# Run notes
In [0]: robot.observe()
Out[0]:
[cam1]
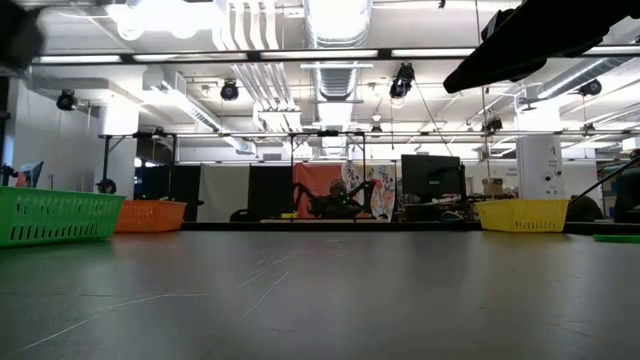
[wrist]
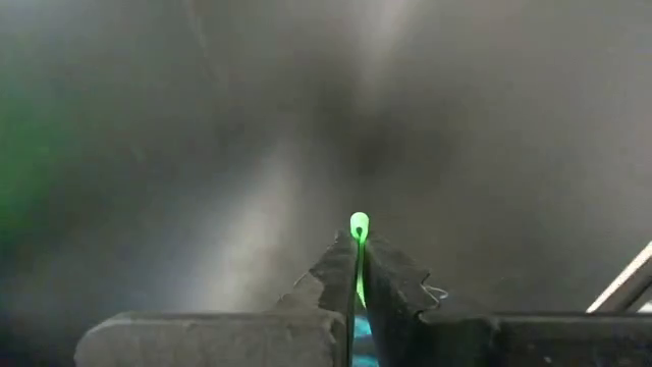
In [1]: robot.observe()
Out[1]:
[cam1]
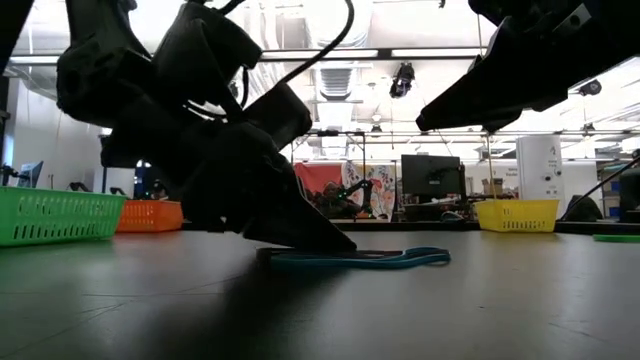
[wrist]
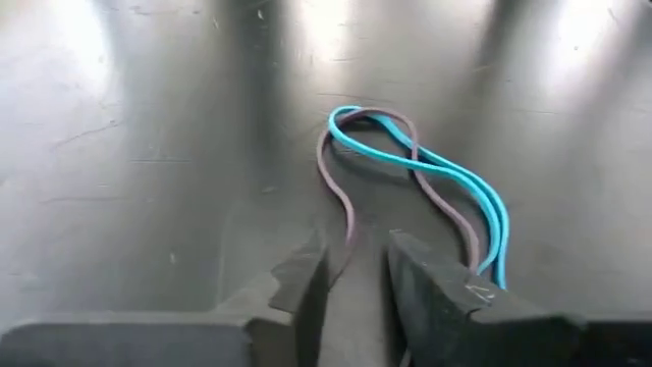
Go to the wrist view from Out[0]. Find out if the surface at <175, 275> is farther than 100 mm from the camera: Yep.
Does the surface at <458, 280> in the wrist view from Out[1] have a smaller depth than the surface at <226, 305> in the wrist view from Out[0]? Yep.
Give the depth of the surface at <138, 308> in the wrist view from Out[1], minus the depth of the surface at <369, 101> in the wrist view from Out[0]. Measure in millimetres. -38 mm.
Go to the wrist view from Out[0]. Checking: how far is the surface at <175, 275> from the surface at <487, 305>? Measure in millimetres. 162 mm.
